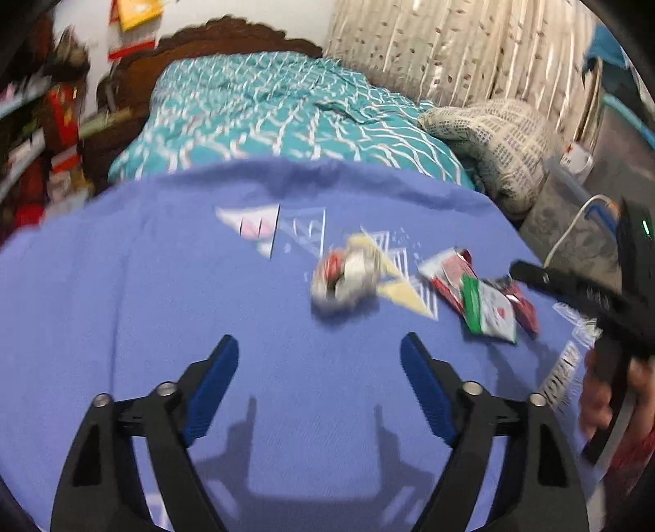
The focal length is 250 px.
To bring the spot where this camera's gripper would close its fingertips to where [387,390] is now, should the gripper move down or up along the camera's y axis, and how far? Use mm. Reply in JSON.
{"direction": "down", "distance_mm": 55}

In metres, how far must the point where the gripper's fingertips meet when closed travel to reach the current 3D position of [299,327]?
0.075

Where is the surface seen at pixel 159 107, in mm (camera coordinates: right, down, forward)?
(-607, -629, 638)

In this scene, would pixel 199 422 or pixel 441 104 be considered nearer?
pixel 199 422

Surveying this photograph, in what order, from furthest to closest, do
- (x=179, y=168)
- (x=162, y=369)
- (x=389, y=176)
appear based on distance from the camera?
(x=389, y=176) > (x=179, y=168) > (x=162, y=369)

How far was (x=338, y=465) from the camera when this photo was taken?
0.430ft

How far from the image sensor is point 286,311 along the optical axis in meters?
0.212

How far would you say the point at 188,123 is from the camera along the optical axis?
527mm

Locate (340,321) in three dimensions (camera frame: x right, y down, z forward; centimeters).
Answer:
(1.7, 4.1, 21.4)

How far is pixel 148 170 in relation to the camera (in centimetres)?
33.3

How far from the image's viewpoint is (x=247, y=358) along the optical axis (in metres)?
0.176

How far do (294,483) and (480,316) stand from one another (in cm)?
22.5

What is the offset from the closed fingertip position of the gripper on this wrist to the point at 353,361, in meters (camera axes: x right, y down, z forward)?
(0.025, 0.034, 0.058)

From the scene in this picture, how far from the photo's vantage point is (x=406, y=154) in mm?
517

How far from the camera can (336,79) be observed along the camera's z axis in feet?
4.360

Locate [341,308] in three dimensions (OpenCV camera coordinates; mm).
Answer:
(18, 31, 223)

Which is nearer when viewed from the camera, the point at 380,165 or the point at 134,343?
the point at 134,343

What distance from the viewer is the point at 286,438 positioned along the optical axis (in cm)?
14.0

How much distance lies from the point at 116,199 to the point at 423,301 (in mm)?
439

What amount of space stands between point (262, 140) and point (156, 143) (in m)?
0.252

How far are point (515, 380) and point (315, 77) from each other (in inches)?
71.80

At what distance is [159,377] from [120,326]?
0.064 meters

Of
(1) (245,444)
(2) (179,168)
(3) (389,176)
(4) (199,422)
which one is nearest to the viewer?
(4) (199,422)

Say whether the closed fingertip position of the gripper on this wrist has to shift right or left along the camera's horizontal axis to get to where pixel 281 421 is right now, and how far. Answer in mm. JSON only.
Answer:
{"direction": "left", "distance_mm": 27}

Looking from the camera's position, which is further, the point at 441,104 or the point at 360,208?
the point at 441,104

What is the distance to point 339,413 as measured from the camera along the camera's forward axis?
0.158 m

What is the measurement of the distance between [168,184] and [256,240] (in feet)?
0.588
